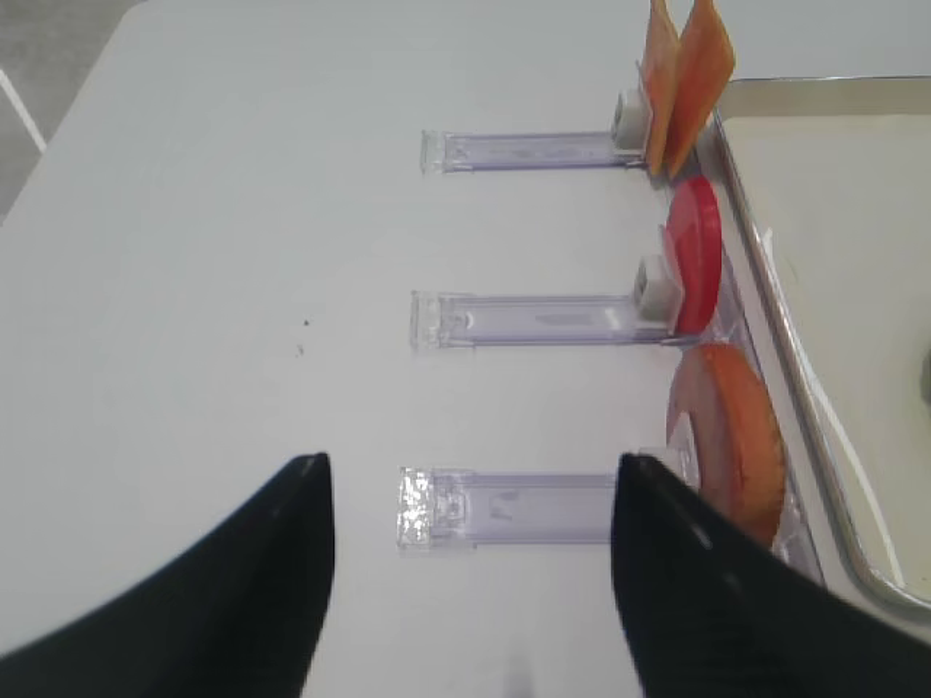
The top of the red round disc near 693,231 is 3 inches above the table.
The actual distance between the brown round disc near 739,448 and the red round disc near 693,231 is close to 5 inches.
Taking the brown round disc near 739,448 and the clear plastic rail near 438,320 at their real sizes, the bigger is the clear plastic rail.
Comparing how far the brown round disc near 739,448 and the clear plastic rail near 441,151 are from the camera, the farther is the clear plastic rail.
